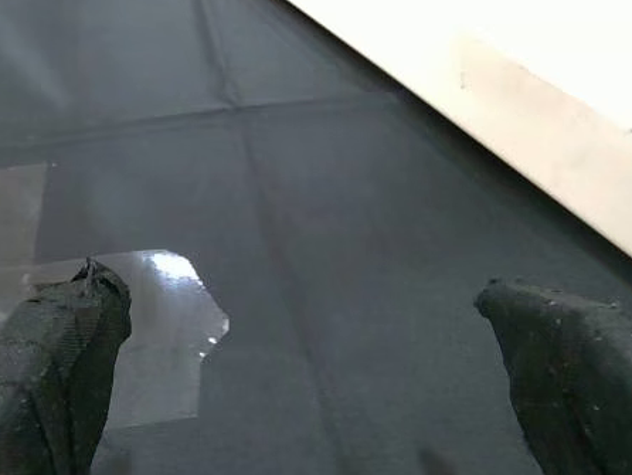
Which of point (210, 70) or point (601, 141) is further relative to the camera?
point (210, 70)

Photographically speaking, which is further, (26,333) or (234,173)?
(234,173)

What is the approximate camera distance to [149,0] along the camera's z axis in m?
0.315

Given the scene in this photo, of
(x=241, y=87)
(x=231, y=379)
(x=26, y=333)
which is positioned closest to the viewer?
(x=26, y=333)

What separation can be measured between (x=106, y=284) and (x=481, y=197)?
0.164 m

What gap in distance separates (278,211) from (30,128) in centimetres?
11.8

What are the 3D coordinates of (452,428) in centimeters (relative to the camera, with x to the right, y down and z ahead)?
(3.8, 5.3, 16.4)

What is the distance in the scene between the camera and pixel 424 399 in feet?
0.555

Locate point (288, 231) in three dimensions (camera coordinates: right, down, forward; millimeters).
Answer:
(-10, -2, 208)

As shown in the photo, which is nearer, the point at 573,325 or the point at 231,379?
the point at 573,325

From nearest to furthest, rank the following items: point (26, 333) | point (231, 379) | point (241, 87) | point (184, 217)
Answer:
point (26, 333)
point (231, 379)
point (184, 217)
point (241, 87)

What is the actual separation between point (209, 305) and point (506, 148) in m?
0.121

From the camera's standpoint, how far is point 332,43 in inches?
11.46

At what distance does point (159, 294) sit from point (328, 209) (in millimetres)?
69

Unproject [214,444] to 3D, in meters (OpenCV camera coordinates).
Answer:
(-0.028, 0.056, 0.156)

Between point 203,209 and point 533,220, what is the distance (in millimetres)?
122

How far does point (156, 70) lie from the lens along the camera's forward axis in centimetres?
27.2

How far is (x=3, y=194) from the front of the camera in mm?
212

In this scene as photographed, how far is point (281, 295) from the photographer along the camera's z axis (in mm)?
189

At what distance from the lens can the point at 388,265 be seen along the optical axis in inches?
7.88

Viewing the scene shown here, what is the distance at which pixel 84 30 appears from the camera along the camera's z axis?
292mm

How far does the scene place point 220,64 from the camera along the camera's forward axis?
0.277 m

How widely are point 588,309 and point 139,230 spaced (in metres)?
0.159
